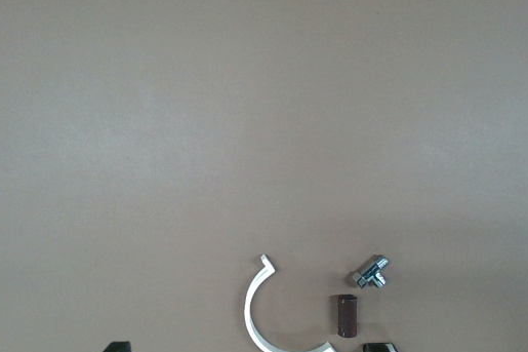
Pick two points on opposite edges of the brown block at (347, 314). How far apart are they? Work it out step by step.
Actual size ≈ 6.6 cm
Edge pixels: (347, 295), (347, 338)
Size in pixels = 338 − 295 = 43 px
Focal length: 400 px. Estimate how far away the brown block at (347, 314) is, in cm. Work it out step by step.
Depth = focal length × actual size / size in pixels = 400 × 6.6 / 43 = 61.4 cm
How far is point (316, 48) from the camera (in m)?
0.59
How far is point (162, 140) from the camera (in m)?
0.59
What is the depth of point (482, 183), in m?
0.62
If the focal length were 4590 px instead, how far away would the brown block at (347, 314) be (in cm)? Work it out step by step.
Depth = focal length × actual size / size in pixels = 4590 × 6.6 / 43 = 704.5 cm
